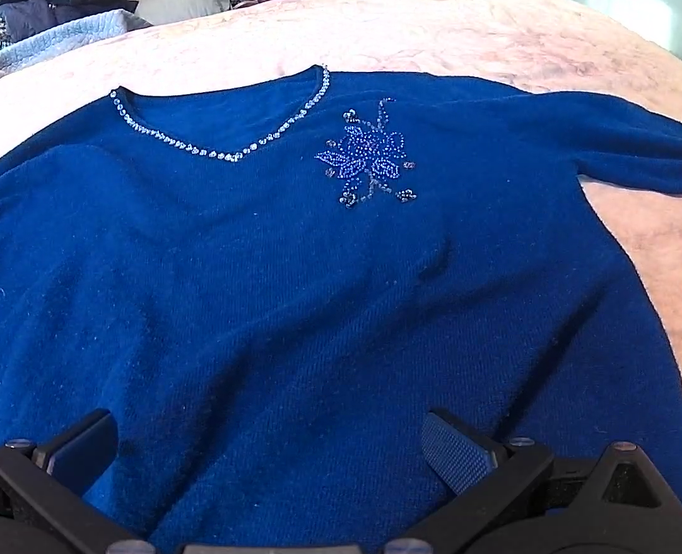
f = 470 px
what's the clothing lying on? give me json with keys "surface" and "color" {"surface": "bedspread", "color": "pale pink"}
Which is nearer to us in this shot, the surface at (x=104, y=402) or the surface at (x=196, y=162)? Of the surface at (x=104, y=402) and the surface at (x=196, y=162), the lower depth value goes to the surface at (x=104, y=402).
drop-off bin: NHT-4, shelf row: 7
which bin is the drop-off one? the drop-off bin is NHT-4.
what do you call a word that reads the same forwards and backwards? it's called a palindrome.
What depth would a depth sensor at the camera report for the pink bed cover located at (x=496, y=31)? In camera coordinates, the pink bed cover located at (x=496, y=31) has a depth of 479 mm.
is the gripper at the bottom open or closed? open, jaws apart
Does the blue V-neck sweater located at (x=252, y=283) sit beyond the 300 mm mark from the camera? nope
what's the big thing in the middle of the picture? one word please sweater
